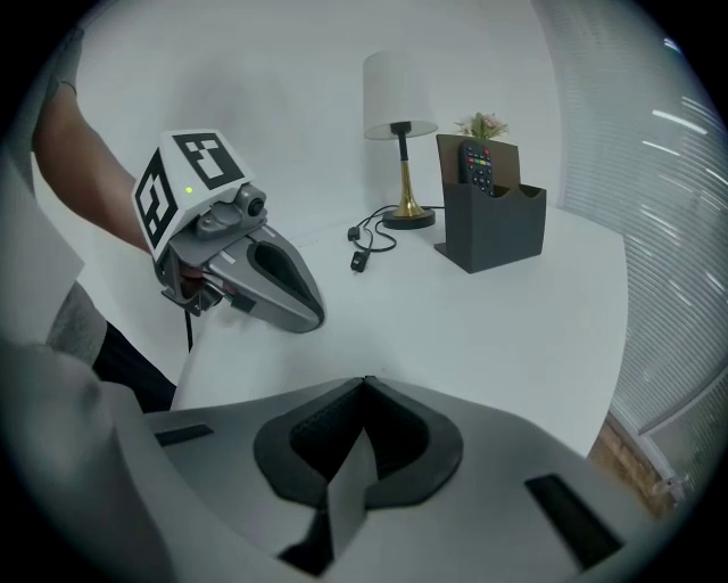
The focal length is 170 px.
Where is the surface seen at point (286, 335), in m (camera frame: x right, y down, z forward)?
(-0.081, 0.045, 0.165)

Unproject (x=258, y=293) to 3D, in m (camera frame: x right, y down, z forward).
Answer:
(-0.081, 0.001, 0.118)

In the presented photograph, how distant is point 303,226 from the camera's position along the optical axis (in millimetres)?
478

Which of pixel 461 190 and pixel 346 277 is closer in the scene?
pixel 461 190

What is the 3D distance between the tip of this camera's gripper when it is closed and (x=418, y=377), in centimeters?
4.4

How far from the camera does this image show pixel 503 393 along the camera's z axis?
0.084 meters

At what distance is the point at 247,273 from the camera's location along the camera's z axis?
118mm

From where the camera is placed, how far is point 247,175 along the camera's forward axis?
114mm

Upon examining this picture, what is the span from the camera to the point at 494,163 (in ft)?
0.583

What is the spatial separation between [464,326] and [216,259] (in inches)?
8.08

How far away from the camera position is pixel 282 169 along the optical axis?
1.248 ft

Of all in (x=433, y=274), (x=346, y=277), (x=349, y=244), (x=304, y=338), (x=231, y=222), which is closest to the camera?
(x=231, y=222)

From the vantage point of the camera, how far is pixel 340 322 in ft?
0.546

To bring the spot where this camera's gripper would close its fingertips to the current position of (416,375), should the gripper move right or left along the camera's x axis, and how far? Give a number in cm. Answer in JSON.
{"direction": "right", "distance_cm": 4.3}

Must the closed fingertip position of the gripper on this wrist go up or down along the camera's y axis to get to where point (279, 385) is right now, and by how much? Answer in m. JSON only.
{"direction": "down", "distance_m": 0.022}

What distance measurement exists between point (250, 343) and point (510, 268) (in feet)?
1.083

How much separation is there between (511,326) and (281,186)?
0.558 meters

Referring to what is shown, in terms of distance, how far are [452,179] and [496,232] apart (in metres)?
0.088

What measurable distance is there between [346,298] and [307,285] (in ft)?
0.166

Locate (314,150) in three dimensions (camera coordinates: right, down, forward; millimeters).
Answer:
(-139, -387, 383)

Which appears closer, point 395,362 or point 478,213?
point 395,362

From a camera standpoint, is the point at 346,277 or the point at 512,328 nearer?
the point at 512,328

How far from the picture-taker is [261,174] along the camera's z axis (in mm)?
367

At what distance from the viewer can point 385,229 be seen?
1.281 ft

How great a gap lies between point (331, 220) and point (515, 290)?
1.608 ft

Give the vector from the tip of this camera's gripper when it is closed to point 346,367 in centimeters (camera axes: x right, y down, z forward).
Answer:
(-0.8, 0.5, 1.9)

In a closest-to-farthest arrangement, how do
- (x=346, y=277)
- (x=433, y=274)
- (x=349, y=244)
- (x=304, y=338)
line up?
(x=304, y=338), (x=433, y=274), (x=346, y=277), (x=349, y=244)
